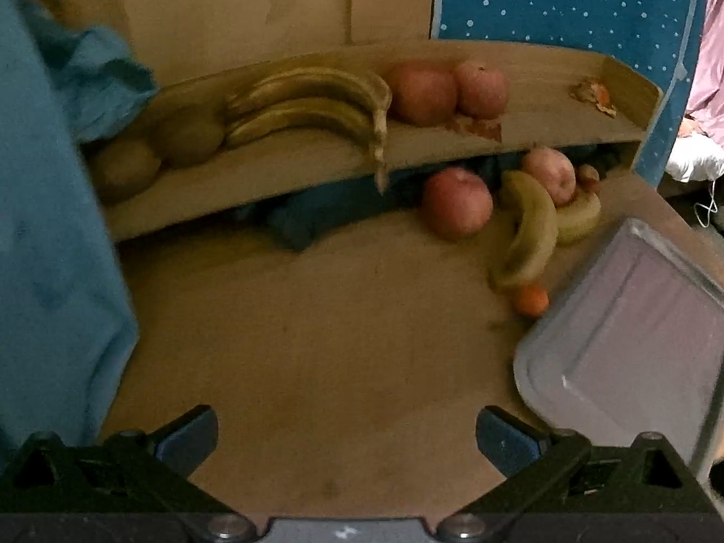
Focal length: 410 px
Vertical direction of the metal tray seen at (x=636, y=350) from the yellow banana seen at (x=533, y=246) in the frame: down
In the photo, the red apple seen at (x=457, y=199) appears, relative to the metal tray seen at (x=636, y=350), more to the left.
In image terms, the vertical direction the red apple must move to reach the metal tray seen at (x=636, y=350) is down.
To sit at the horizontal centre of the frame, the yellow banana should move left.
